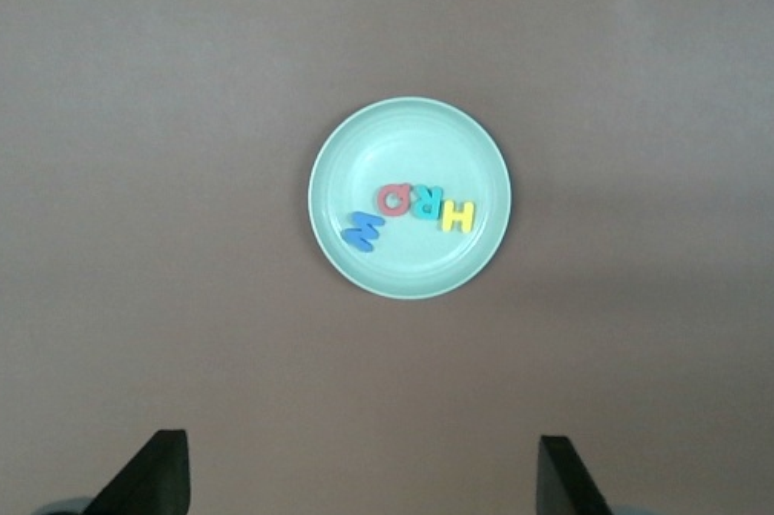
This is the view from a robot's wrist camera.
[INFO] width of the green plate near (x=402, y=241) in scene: 0.199 m.
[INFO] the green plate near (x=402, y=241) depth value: 0.617 m.
